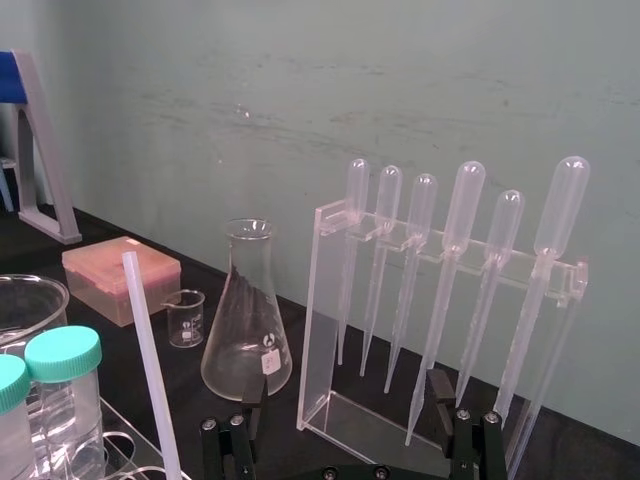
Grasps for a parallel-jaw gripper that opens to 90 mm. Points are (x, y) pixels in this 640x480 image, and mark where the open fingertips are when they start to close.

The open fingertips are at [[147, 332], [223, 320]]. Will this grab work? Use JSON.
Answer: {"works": true}

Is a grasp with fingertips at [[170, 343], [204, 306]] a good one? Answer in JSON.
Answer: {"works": true}

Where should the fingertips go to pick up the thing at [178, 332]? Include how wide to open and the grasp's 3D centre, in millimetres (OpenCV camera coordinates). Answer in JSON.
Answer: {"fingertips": [[150, 338], [217, 310]], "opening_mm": 78, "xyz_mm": [-146, 82, 416]}

